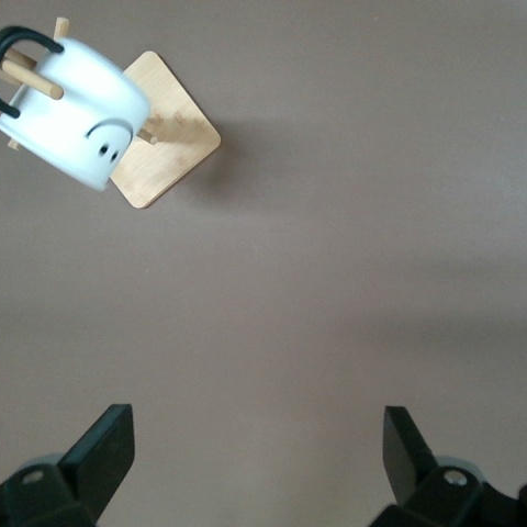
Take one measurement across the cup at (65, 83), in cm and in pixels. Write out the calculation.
Real size ≈ 8.9 cm
Edge pixels: (25, 148), (88, 48)
Apparent size = sqrt((88 - 25)^2 + (148 - 48)^2) = 118 px
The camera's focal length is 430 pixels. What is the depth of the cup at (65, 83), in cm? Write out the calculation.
Distance from the camera = focal length * real size / apparent size = 430 * 8.9 / 118 = 32.4 cm
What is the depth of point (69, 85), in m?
0.31
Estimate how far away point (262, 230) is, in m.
0.60
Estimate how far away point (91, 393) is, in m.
0.66
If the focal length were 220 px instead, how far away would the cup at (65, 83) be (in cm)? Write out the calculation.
Distance from the camera = focal length * real size / apparent size = 220 * 8.9 / 118 = 16.6 cm
